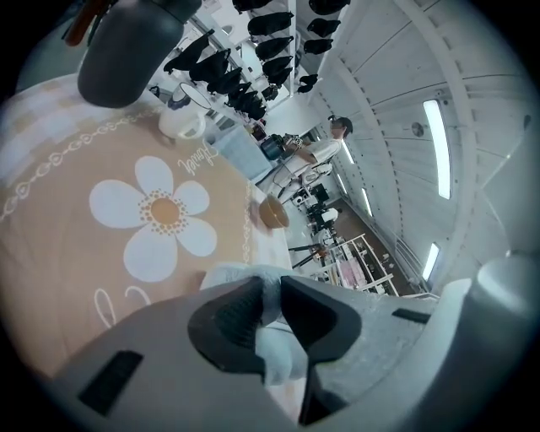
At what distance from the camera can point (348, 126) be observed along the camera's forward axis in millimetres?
1111

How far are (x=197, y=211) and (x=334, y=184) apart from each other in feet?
18.994

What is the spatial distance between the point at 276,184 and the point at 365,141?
10.738 ft

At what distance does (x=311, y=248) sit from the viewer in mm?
2230

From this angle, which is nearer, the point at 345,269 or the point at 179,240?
the point at 179,240

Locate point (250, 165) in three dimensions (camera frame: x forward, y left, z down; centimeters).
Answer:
(142.9, 25.5, -56.3)

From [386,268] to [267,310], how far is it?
4.850 meters

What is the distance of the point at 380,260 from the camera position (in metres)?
3.301

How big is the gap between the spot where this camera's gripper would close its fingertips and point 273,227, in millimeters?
269

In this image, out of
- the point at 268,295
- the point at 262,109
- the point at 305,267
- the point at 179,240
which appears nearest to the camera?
the point at 268,295

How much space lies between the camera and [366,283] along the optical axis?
3.048m

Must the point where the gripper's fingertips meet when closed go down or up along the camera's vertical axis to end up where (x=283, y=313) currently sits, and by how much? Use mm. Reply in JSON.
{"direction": "down", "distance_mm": 35}

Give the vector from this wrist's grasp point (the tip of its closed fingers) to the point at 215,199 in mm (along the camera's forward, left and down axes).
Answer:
(134, 122, -82)

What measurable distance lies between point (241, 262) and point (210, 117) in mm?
2585

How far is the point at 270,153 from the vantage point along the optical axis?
4.845 feet

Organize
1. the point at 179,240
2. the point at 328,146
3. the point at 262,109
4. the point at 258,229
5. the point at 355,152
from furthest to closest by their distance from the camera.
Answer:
the point at 355,152 → the point at 262,109 → the point at 328,146 → the point at 258,229 → the point at 179,240

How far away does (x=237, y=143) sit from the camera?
1.313 metres

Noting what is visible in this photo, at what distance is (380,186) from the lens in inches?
127.44

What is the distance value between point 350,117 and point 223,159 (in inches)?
164.82

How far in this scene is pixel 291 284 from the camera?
8.8 cm

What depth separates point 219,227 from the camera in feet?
0.722

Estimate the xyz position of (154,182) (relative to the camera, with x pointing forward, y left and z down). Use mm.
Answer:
(142, 168, -45)

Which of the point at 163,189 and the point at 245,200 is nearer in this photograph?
the point at 163,189

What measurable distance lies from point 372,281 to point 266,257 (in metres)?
4.409

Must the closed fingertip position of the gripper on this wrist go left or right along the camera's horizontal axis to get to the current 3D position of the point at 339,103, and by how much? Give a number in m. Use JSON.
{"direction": "right", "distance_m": 1.923}

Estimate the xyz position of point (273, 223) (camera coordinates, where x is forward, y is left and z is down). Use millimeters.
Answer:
(358, -5, 27)

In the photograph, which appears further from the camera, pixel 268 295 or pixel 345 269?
pixel 345 269
